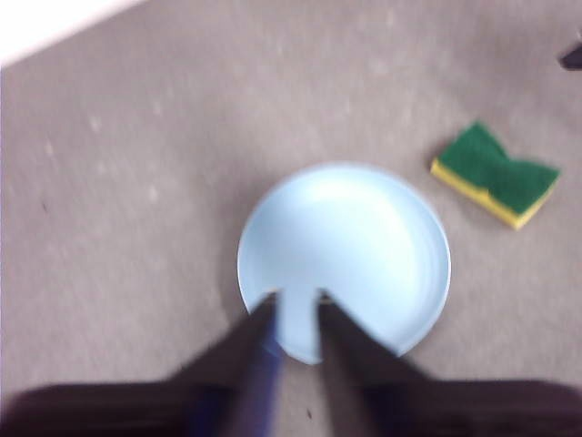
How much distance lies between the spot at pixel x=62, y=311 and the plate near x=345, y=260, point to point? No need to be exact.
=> 30 cm
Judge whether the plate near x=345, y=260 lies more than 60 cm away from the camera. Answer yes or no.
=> No
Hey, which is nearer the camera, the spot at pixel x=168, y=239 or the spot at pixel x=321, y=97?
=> The spot at pixel x=168, y=239
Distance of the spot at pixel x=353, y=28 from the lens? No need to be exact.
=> 57 cm
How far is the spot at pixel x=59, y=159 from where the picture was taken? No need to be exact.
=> 53 cm
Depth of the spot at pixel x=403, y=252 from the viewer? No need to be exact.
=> 41 cm
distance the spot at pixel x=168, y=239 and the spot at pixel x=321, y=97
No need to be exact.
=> 26 cm
